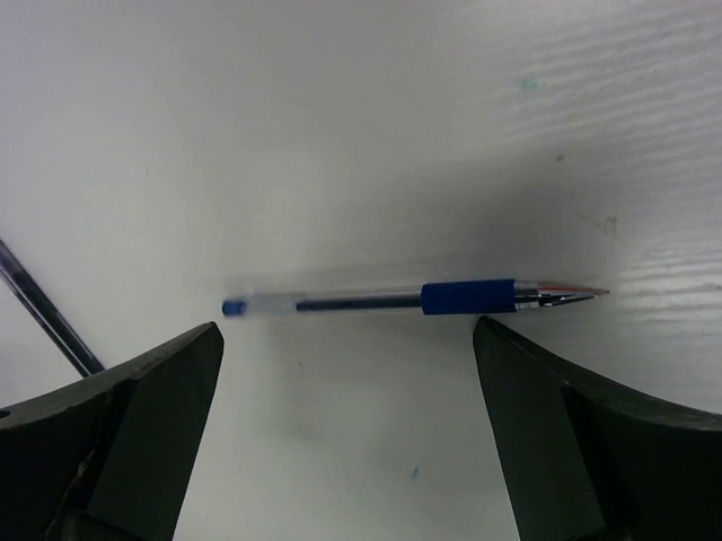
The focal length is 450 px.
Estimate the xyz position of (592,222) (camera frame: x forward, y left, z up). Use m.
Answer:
(0.129, -0.067, 0.015)

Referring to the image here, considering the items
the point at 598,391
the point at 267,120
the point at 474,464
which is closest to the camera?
the point at 598,391

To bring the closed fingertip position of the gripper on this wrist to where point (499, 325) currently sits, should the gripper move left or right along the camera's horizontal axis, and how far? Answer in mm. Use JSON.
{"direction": "right", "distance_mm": 47}

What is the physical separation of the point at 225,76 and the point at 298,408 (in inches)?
5.37

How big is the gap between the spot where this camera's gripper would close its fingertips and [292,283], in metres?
0.036

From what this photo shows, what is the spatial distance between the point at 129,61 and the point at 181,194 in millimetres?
51

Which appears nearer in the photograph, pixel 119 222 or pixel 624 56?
pixel 624 56

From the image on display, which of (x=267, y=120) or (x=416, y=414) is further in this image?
(x=416, y=414)

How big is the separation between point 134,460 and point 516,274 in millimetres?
116

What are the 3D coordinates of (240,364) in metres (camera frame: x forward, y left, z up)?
(0.199, 0.055, -0.041)

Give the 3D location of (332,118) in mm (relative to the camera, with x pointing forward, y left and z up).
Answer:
(144, 10, 50)

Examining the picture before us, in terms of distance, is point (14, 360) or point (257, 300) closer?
point (257, 300)

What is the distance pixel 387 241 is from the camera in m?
0.154

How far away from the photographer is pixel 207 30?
148 mm

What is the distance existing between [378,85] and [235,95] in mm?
52

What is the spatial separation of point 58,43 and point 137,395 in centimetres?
15.5

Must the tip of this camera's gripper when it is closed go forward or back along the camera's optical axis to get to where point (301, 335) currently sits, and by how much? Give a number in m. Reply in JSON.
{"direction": "forward", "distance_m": 0.032}

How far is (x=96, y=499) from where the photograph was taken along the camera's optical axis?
8.0 centimetres

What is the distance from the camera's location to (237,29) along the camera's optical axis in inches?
5.68

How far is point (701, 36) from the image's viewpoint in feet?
0.348

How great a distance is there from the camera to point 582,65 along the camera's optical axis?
0.116 m

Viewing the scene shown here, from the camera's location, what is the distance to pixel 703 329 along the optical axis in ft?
0.424

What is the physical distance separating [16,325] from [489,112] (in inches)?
10.69

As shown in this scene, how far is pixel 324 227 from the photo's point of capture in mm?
160

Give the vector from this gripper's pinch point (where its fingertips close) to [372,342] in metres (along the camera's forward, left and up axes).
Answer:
(0.021, -0.009, -0.007)

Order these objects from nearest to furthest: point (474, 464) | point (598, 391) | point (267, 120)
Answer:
point (598, 391), point (267, 120), point (474, 464)

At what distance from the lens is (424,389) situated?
17.1 cm
